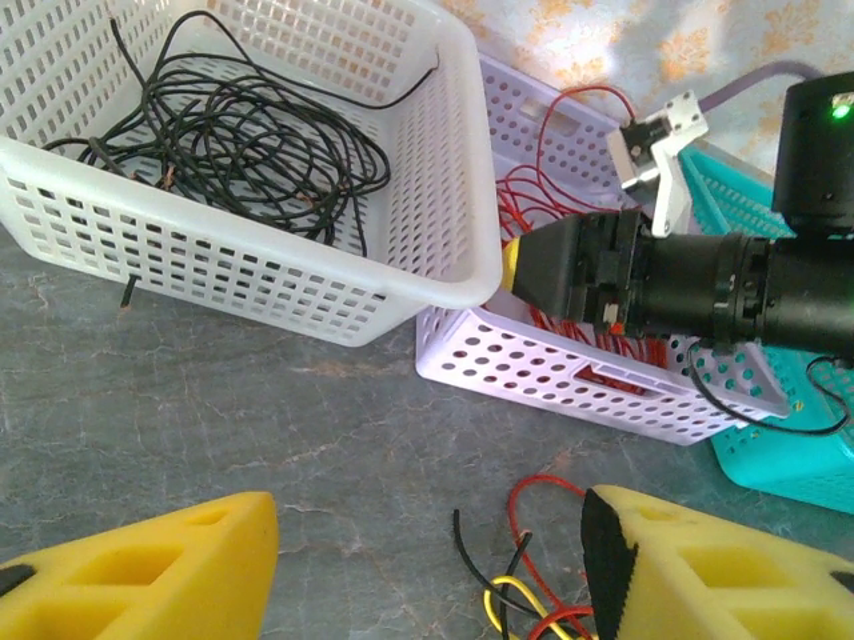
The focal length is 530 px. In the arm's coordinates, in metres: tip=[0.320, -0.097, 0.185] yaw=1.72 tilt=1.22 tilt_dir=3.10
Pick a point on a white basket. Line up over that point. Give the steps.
White basket: pixel (75, 216)
Spot straight below the gripper: below the image
Gap right in the image ≈ -0.116 m
Gap up in the image ≈ 0.145 m
Image right, in the arm's axes = (cos(yaw), sin(yaw)) = (cos(1.72), sin(1.72)) = (-0.149, 0.989)
Image up, in the arm's axes = (-sin(yaw), cos(yaw)) = (-0.989, -0.149)
Move = gap right · image right + gap up · image up = -0.116 · (-0.149, 0.989) + 0.145 · (-0.989, -0.149) = (-0.126, -0.136) m
New position = tip + move = (0.320, -0.097) + (-0.126, -0.136) = (0.194, -0.233) m
Distance to move = √((-0.126)² + (-0.136)²) = 0.185 m
Already lined up (within 0.02 m)? 0.185 ≥ 0.02, so no
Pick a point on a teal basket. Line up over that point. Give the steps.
Teal basket: pixel (810, 470)
Spot straight below the gripper: below the image
Gap right in the image ≈ 0.332 m
Gap up in the image ≈ 0.119 m
Image right, in the arm's axes = (cos(yaw), sin(yaw)) = (cos(1.72), sin(1.72)) = (-0.149, 0.989)
Image up, in the arm's axes = (-sin(yaw), cos(yaw)) = (-0.989, -0.149)
Move = gap right · image right + gap up · image up = 0.332 · (-0.149, 0.989) + 0.119 · (-0.989, -0.149) = (-0.167, 0.311) m
New position = tip + move = (0.320, -0.097) + (-0.167, 0.311) = (0.153, 0.214) m
Distance to move = √((-0.167)² + 0.311²) = 0.353 m
Already lined up (within 0.02 m)? 0.353 ≥ 0.02, so no
